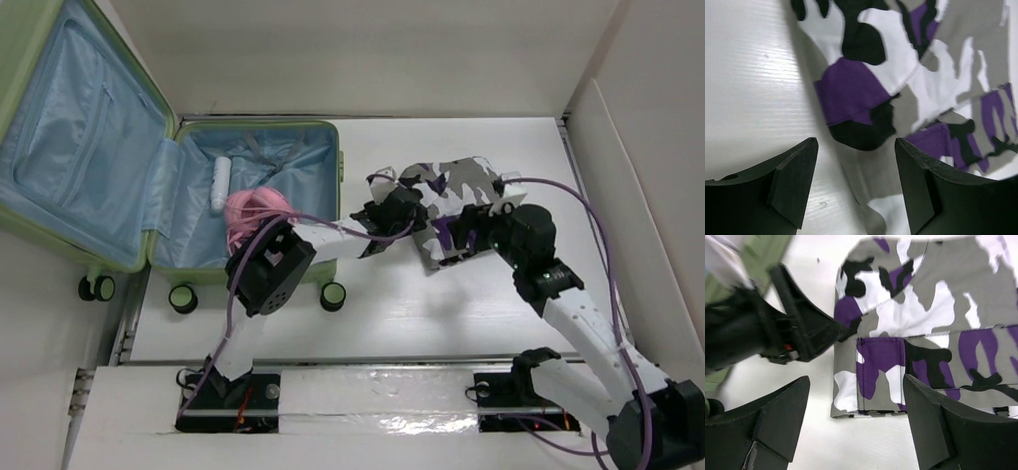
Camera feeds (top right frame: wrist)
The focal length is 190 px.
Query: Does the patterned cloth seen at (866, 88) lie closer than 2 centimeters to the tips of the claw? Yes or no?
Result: No
